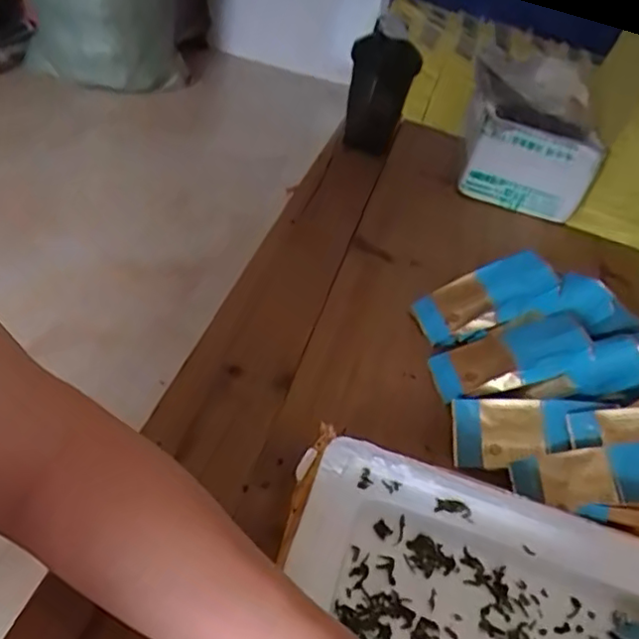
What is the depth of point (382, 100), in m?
0.74
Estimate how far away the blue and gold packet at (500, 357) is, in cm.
52.3
